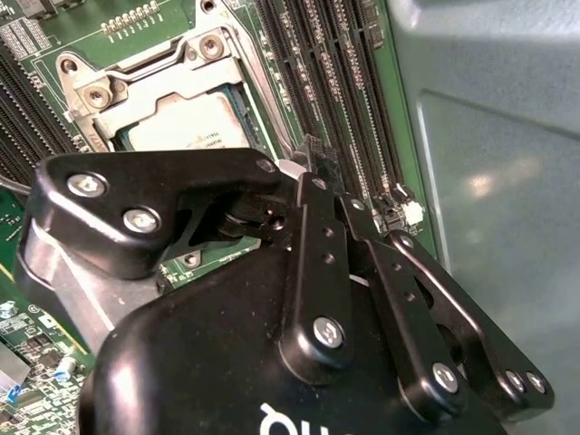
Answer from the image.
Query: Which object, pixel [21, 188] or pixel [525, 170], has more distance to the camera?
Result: pixel [21, 188]
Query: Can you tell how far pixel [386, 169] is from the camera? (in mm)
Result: 169 millimeters
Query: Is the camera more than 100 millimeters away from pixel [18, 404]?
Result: yes
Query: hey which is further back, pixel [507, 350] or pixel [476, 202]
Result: pixel [476, 202]
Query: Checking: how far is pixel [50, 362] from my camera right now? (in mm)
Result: 198 millimeters
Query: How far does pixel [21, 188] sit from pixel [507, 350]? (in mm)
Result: 184 millimeters
